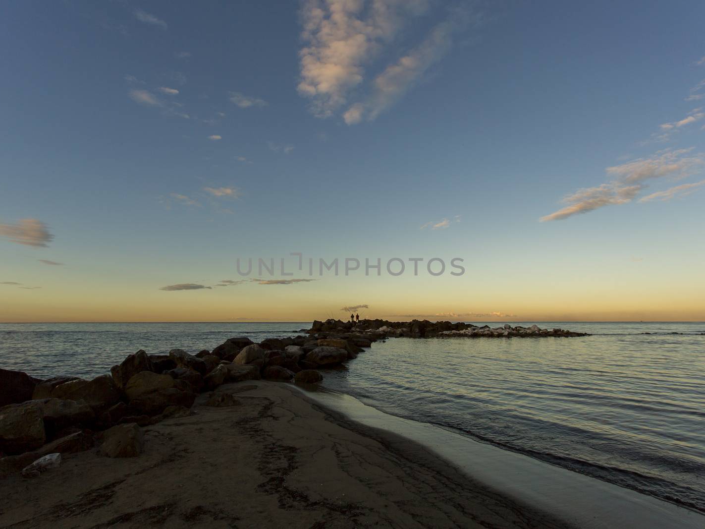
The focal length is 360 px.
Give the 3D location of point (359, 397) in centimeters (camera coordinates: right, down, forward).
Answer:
(27, 526, 1399)

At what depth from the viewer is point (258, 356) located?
59.2 feet

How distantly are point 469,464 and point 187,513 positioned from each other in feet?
16.5

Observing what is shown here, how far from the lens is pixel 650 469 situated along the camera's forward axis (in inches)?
265

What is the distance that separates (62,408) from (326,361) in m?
16.8

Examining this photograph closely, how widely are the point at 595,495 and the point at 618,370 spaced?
17309 millimetres

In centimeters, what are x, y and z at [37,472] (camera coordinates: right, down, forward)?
(-484, 322, 544)

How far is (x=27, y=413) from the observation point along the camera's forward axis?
657cm

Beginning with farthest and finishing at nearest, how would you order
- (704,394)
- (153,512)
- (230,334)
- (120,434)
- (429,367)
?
(230,334)
(429,367)
(704,394)
(120,434)
(153,512)

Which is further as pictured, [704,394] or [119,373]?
[704,394]

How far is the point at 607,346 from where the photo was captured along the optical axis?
122 ft

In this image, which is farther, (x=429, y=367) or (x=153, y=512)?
(x=429, y=367)

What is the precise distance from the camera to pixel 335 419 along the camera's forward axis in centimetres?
1001

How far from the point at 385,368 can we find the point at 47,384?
1610cm

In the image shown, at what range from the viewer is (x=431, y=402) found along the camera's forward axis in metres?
12.4

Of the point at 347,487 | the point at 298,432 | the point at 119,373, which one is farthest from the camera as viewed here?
the point at 119,373

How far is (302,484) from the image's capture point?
208 inches

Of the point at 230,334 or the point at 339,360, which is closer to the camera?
the point at 339,360

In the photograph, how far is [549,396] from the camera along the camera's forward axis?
12858mm

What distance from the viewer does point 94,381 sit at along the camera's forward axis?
30.4ft

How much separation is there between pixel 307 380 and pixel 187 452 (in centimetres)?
1100

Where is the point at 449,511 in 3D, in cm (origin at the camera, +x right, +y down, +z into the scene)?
(130, 334, 481)

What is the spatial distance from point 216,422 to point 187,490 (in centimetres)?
399
